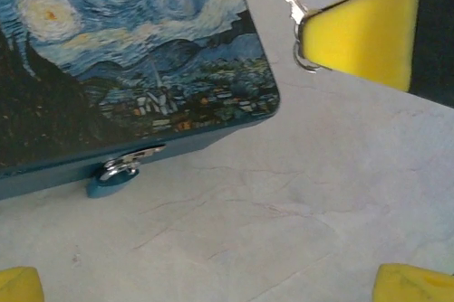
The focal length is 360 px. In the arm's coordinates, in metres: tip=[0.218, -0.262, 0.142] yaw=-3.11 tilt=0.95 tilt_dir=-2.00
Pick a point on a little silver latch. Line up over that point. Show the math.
Little silver latch: at (131, 157)
Spot straight below the gripper: (85, 285)
Gap right in the image ≈ 0.000 m
Gap up in the image ≈ 0.055 m
Image right, in the arm's axes = (cos(yaw), sin(yaw)) = (cos(-3.11), sin(-3.11)) = (-1.000, -0.032)
Image up, in the arm's axes = (-sin(yaw), cos(yaw)) = (0.032, -1.000)
Move = gap right × image right + gap up × image up = 0.000 × (-1.000, -0.032) + 0.055 × (0.032, -1.000) = (0.002, -0.055) m
Target = tip + move = (0.218, -0.262) + (0.002, -0.055) = (0.220, -0.317) m
Length of the move = √(0.002² + (-0.055)²) = 0.055 m
Lined up before moving (within 0.02 m)? 0.055 ≥ 0.02, so no
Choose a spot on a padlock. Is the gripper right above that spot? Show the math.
Padlock: at (114, 177)
Spot straight below the gripper: (85, 285)
Gap right in the image ≈ 0.002 m
Gap up in the image ≈ 0.054 m
Image right, in the arm's axes = (cos(yaw), sin(yaw)) = (cos(-3.11), sin(-3.11)) = (-1.000, -0.032)
Image up, in the arm's axes = (-sin(yaw), cos(yaw)) = (0.032, -1.000)
Move = gap right × image right + gap up × image up = 0.002 × (-1.000, -0.032) + 0.054 × (0.032, -1.000) = (0.000, -0.054) m
Target = tip + move = (0.218, -0.262) + (0.000, -0.054) = (0.218, -0.316) m
Length of the move = √(0.000² + (-0.054)²) = 0.054 m
Lined up (within 0.02 m)? 0.054 ≥ 0.02, so no
